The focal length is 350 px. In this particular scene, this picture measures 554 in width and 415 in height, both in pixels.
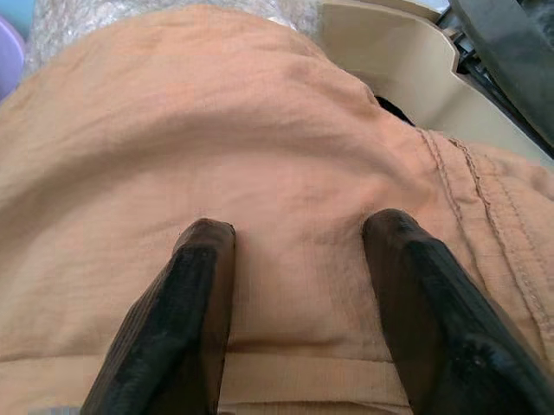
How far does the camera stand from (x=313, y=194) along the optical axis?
0.350ft

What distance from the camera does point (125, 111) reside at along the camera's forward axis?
106mm

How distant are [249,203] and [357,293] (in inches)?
1.60

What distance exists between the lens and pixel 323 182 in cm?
10.8

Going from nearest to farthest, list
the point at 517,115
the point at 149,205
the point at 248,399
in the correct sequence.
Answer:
the point at 248,399 < the point at 149,205 < the point at 517,115

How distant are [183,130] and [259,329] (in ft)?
0.20

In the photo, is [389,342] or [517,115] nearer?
[389,342]

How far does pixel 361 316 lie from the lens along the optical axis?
0.09 meters

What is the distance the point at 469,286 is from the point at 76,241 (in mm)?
103

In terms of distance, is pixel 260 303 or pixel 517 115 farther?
pixel 517 115

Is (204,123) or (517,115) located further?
(517,115)

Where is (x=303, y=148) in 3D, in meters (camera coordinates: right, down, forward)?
(0.008, -0.017, 0.110)

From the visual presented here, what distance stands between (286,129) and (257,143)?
1.0cm

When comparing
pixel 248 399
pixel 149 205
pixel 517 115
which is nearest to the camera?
pixel 248 399

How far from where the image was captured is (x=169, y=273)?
0.227 ft

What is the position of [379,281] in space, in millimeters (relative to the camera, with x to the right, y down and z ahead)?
(27, 21, 92)

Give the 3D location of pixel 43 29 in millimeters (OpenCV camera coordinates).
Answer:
(-118, -88, 178)

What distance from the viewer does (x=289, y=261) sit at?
0.10 m

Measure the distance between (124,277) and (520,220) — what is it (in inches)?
4.62

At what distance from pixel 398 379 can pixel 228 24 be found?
13.1 cm

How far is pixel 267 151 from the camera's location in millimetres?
110

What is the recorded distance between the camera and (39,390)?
0.09 meters

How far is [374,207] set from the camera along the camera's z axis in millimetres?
109
